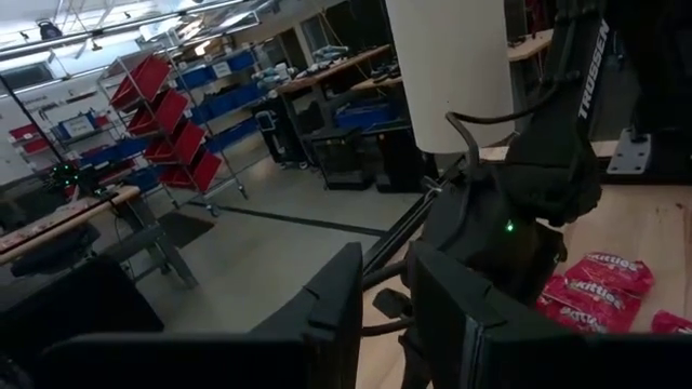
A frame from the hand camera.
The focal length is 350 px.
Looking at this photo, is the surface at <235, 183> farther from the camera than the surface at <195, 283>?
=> Yes.
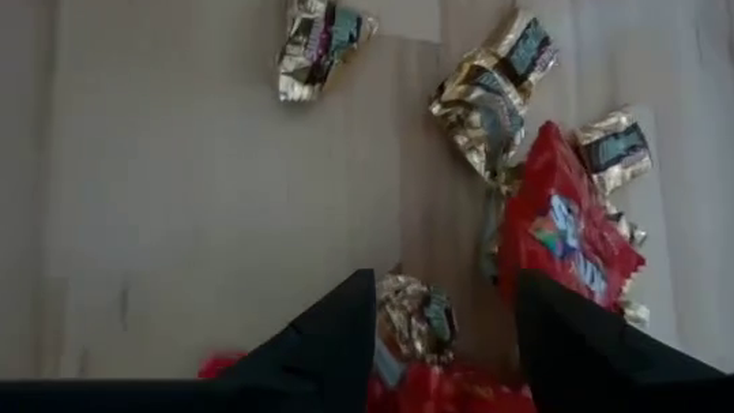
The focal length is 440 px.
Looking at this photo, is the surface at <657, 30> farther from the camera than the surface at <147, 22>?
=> Yes.
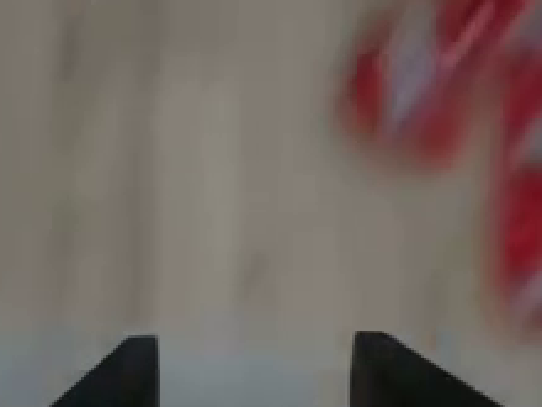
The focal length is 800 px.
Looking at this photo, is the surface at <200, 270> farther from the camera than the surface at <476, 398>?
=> Yes.
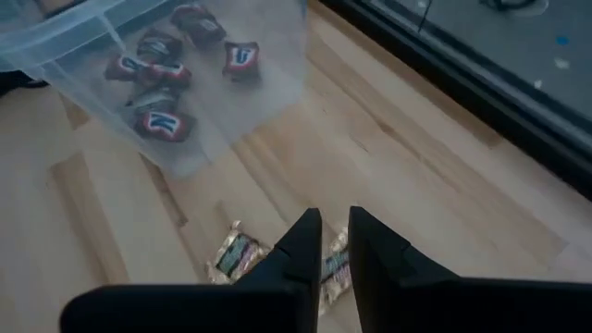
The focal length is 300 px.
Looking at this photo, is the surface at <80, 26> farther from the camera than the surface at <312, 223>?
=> Yes.
